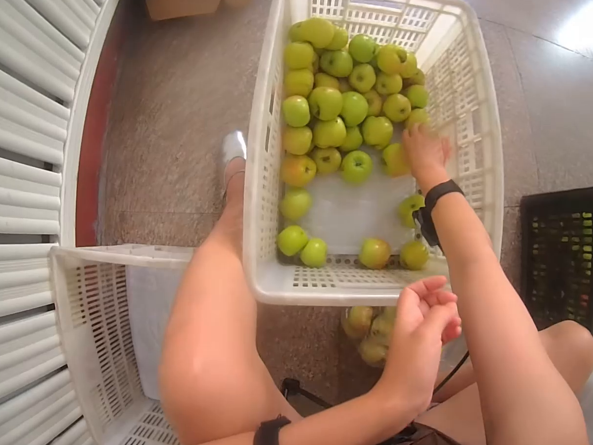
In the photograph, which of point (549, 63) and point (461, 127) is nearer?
point (461, 127)

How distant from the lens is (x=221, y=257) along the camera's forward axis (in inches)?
14.62

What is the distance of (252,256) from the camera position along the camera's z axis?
1.274ft

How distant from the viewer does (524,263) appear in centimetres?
65.9

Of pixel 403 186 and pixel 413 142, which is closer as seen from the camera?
pixel 413 142

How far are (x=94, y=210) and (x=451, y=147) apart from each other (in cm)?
84.6

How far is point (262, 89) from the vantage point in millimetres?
385

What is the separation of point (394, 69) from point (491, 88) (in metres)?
0.216

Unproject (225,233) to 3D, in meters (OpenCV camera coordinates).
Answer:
(-0.106, 0.018, 0.442)

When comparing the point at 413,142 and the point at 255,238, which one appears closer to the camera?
the point at 255,238

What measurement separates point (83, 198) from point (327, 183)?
2.028 ft

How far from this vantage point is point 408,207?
622 millimetres

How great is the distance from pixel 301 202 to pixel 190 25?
58.5cm

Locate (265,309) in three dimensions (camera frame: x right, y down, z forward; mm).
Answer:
(-70, 195, 649)

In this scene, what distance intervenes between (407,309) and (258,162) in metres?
0.261

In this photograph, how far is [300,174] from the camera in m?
0.573

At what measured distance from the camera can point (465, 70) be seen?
0.436m

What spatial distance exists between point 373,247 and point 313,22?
450mm

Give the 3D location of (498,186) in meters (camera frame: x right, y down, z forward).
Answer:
(0.306, -0.046, 0.380)

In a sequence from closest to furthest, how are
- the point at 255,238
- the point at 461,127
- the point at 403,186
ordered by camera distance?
the point at 255,238
the point at 461,127
the point at 403,186

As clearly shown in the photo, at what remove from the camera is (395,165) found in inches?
23.32

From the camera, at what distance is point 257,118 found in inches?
15.31

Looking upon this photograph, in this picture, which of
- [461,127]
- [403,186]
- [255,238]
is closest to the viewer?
[255,238]
